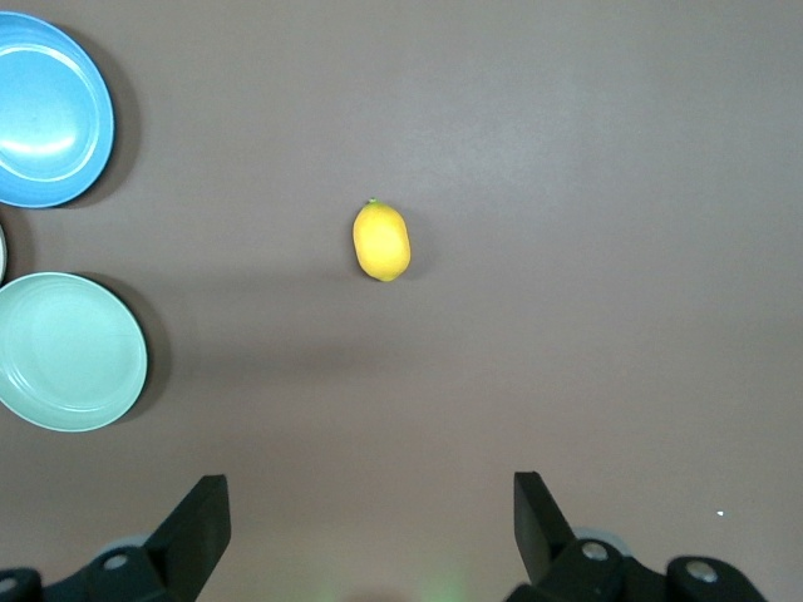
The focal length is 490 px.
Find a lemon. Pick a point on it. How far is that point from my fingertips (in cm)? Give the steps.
Where the fingertips would meet: at (372, 479), depth ≈ 16.4 cm
Lemon: at (382, 241), depth ≈ 51.3 cm
Forward = object depth − fingertip depth = 51.3 − 16.4 = 34.9 cm
Right of the fingertips ≈ -1.3 cm
Down from the fingertips ≈ -12.5 cm
Total distance = √(forward² + right² + down²) = √(34.9² + (-1.3)² + (-12.5)²) = 37.1 cm
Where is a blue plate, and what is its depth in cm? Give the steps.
Position in the image: (45, 108)
Edge pixels: (57, 28), (57, 205)
Size in the image = 205 − 28 = 177 px
Actual size ≈ 18.2 cm
Distance from the camera = focal length × actual size ÷ size in the image = 490 × 18.2 ÷ 177 = 50.4 cm
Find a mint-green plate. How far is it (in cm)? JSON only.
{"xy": [69, 353], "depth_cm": 58.6}
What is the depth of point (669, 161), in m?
0.56
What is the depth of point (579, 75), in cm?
53.9
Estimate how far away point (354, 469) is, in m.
0.63
